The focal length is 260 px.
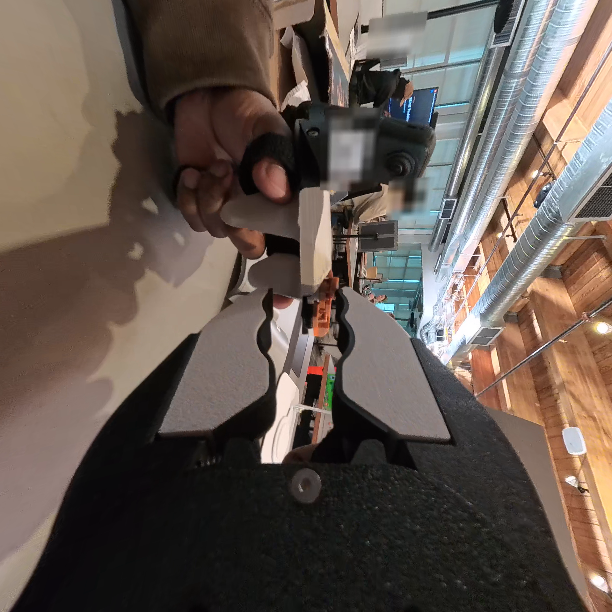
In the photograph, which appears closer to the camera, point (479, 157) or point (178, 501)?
point (178, 501)

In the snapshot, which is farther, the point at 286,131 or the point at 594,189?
the point at 594,189

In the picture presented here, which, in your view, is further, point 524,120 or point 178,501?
point 524,120

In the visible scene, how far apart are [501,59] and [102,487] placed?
291.79 inches

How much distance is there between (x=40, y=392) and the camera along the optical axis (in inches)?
5.27

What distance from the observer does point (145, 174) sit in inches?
7.26

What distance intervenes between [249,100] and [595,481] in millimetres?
3934

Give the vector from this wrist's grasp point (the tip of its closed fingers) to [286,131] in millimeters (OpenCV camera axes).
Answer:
(-12, -100, 14)

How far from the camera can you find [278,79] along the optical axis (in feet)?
1.264

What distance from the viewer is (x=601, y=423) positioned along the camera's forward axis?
102.98 inches

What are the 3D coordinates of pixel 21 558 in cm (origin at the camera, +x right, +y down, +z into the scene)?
(-14.4, 12.8, 13.0)

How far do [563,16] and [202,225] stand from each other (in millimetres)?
5145

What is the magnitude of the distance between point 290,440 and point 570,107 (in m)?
5.516

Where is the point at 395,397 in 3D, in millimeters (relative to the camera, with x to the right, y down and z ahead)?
(25, 26, 72)

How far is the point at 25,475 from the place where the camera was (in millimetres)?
130

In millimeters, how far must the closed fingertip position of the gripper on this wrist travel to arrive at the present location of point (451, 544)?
115

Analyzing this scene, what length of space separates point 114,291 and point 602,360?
4.387 metres

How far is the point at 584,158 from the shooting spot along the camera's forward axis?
2.126m

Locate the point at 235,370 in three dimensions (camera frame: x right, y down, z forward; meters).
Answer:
(-0.022, 0.020, 0.079)

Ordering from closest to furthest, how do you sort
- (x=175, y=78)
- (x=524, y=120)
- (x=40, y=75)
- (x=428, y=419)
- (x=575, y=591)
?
(x=575, y=591) < (x=428, y=419) < (x=40, y=75) < (x=175, y=78) < (x=524, y=120)

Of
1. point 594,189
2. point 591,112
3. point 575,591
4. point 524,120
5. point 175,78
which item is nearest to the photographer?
point 575,591

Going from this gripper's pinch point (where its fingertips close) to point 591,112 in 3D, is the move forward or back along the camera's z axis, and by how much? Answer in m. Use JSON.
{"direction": "forward", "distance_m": 2.960}

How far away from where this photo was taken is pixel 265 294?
118 mm

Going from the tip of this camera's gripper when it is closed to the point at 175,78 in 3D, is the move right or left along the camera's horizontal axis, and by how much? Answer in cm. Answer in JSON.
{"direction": "left", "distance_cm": 8.5}

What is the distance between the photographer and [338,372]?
3.14 inches

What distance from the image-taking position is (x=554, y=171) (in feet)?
12.095
